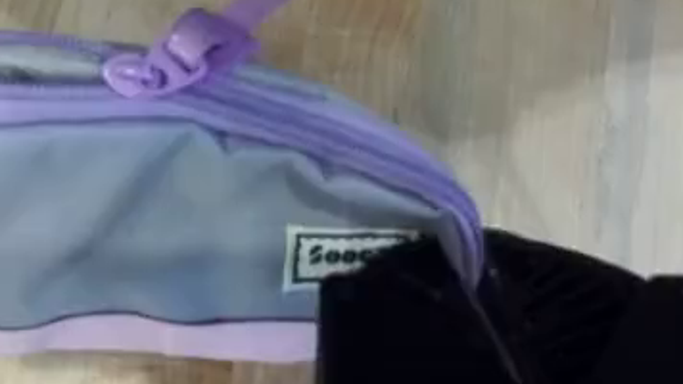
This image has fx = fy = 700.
| closest to lens, pixel column 434, row 14 or pixel column 108, row 206 | Pixel column 108, row 206. |
| depth to pixel column 25, row 175 | 6.6 inches. |
| pixel column 202, row 48 camera range | 6.6 inches. |
| depth to pixel column 227, row 35 | 6.8 inches. |
| pixel column 233, row 47/pixel column 273, row 47 farther from lens | Pixel column 273, row 47. |
